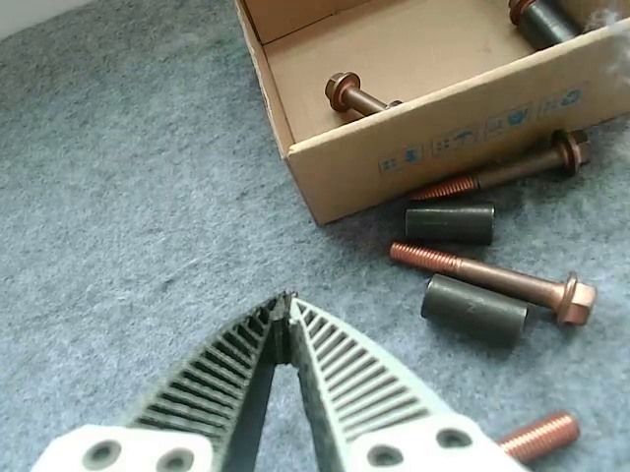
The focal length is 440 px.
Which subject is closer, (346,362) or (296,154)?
(346,362)

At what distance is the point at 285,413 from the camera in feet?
0.57

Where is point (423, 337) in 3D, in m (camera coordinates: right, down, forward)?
(0.042, 0.040, 0.173)

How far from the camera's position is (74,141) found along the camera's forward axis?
0.982 feet

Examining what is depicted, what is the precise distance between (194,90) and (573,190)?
0.23m

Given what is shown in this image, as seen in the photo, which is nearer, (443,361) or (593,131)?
(443,361)

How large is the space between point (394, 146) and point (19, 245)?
0.23 meters

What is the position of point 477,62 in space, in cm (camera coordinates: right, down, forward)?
(8.4, -9.0, 23.1)

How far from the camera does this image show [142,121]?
28.8 cm

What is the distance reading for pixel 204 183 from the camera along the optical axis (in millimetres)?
246

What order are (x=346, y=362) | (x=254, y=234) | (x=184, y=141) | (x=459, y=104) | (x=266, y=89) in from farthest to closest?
(x=184, y=141), (x=254, y=234), (x=266, y=89), (x=459, y=104), (x=346, y=362)

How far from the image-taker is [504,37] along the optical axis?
0.23 meters

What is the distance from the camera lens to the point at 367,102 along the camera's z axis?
0.723 feet

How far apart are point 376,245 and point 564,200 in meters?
0.08

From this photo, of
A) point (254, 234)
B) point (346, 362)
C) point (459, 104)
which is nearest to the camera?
point (346, 362)

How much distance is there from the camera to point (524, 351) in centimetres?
16.1

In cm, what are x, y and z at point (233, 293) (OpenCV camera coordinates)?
(-3.8, 2.7, 20.7)

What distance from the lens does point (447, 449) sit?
0.07m

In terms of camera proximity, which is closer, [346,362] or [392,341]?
[346,362]

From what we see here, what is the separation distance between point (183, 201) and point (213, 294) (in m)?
0.06

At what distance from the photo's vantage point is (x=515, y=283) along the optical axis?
0.16m

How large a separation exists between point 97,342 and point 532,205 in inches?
8.19

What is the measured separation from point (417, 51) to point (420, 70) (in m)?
0.01
